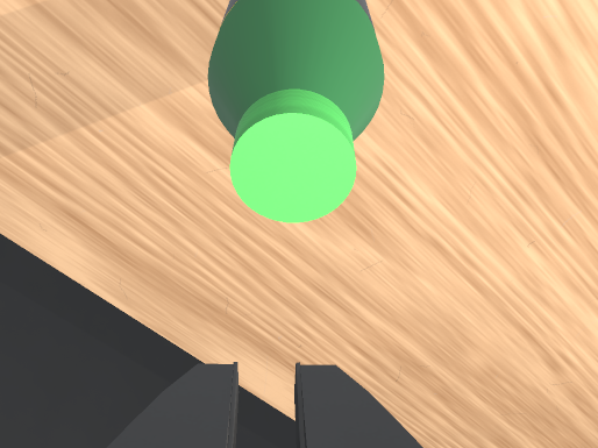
Can you tell me the distance from the gripper's fingers to the bottle seen at (293, 56)? (Unit: metres) Number only. -> 0.083
Can you tell me the distance from the gripper's fingers to the point at (286, 134)? (Unit: metres) Number only. -> 0.054
Can you tell me the distance from the gripper's fingers to the point at (109, 114)? (Unit: metres) Number only. -> 0.243
Can you tell me the distance from the gripper's fingers to the point at (146, 13)? (Unit: metres) Number only. -> 0.228
